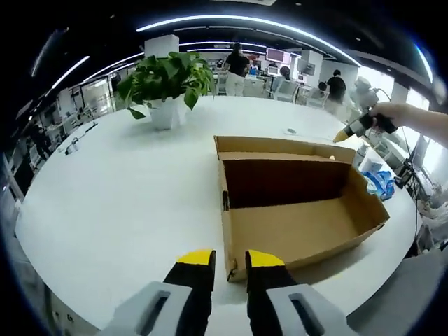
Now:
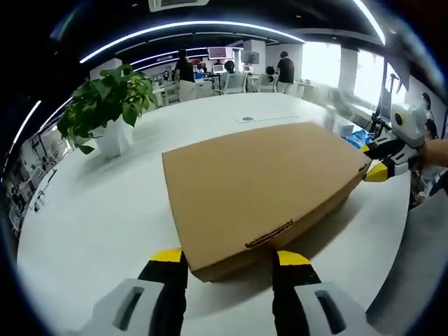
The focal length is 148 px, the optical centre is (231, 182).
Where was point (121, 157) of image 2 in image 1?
[170, 131]
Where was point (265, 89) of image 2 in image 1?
[314, 103]
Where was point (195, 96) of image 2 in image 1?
[243, 92]
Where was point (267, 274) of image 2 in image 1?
hidden
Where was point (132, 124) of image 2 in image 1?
[191, 107]
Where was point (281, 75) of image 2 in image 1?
[331, 94]
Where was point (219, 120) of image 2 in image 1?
[266, 124]
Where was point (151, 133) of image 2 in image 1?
[202, 117]
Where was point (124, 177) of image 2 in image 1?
[172, 150]
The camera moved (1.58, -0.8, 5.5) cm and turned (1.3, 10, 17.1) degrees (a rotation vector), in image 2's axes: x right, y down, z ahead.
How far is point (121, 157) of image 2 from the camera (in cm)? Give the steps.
Match in image 1: (170, 131)
Lens distortion: too large to triangulate
Estimated depth ≈ 37.3 cm
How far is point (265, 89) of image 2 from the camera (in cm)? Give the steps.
Match in image 1: (314, 103)
Lens distortion: too large to triangulate
Estimated depth ≈ 260.7 cm
